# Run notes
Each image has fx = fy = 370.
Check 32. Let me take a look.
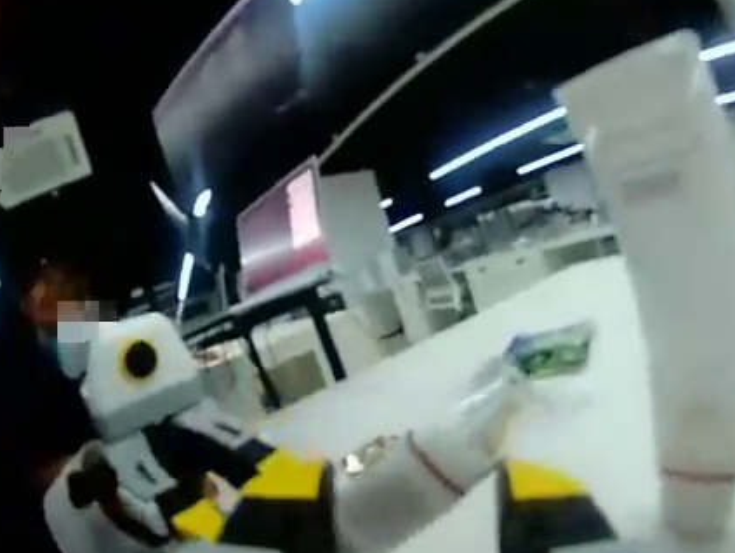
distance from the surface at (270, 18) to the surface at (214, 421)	76.3 centimeters
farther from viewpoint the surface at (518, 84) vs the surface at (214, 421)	the surface at (518, 84)
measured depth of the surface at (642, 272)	9.4 centimeters
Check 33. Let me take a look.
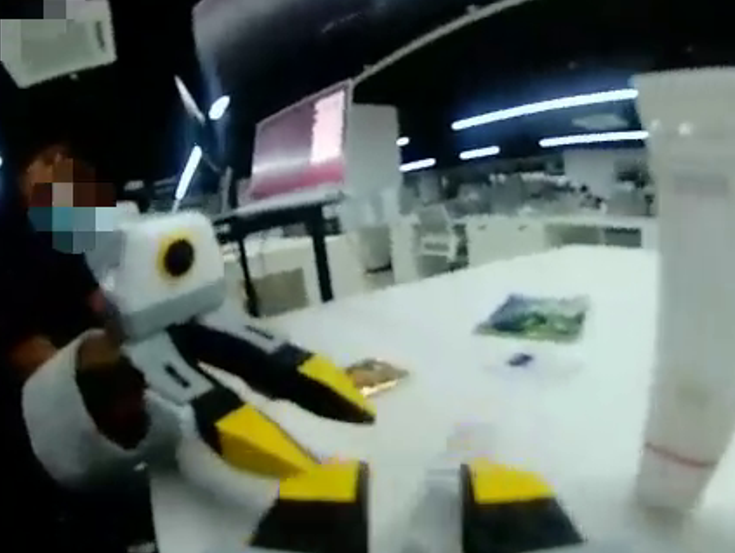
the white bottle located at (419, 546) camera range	12.4 centimeters
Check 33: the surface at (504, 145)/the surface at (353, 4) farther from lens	the surface at (504, 145)
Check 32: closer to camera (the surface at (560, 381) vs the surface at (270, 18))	the surface at (560, 381)
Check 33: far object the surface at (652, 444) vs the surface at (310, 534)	the surface at (652, 444)
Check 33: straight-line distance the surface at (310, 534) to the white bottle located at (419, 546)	9.0 centimeters
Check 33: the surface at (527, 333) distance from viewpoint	35.5 centimeters
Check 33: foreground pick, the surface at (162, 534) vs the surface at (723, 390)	the surface at (723, 390)
